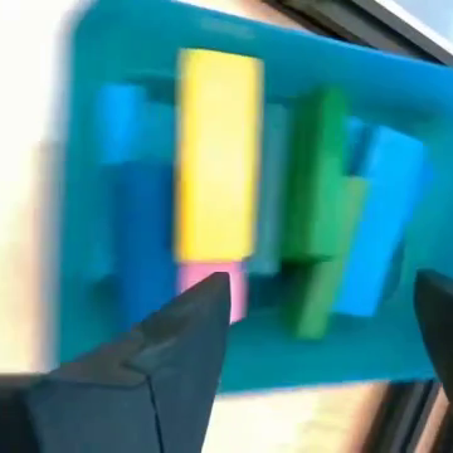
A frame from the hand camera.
Question: Which horizontal direction in the camera image points from the green bar at (x=317, y=189) toward the yellow bar at (x=215, y=150): left or right?
Answer: left

Question: If the photo were cut vertically halfway between the yellow bar at (x=215, y=150) and the green bar at (x=317, y=189), would the yellow bar at (x=215, y=150) be on the right or left piece?
Answer: left

